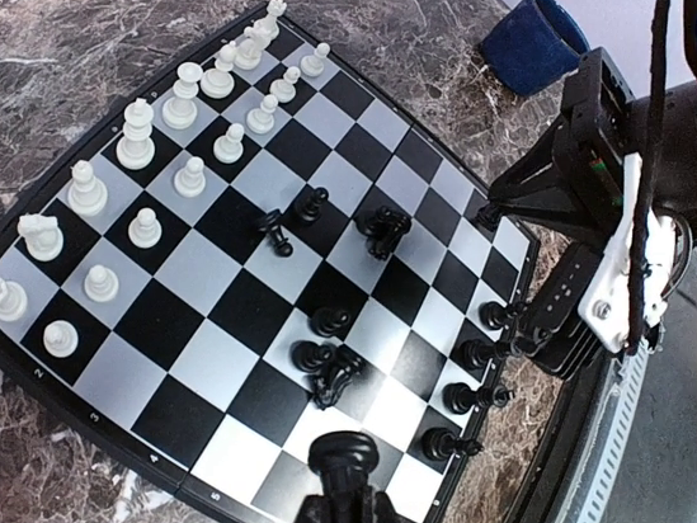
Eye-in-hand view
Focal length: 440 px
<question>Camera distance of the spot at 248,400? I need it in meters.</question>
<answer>Somewhere near 0.192 m.</answer>
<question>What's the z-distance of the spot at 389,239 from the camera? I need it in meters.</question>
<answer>Its depth is about 0.244 m.</answer>
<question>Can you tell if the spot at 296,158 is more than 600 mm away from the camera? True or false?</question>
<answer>False</answer>
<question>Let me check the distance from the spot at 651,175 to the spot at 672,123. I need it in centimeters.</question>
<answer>Close to 3.1 cm.</answer>
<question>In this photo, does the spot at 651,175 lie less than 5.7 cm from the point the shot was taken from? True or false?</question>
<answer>False</answer>
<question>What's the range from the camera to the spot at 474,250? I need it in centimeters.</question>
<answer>Around 29.0 cm.</answer>
